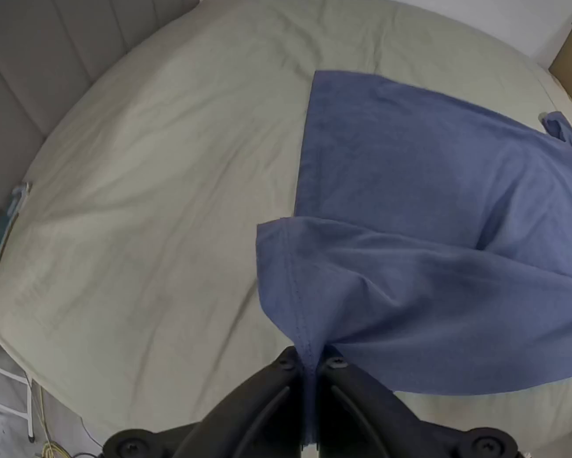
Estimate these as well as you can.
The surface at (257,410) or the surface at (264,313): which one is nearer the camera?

The surface at (257,410).

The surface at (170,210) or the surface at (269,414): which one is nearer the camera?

The surface at (269,414).

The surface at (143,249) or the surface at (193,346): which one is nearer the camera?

The surface at (193,346).

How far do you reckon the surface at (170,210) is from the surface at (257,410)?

Approximately 18.8 centimeters.

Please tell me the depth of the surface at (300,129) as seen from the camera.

Approximately 24.7 centimeters.

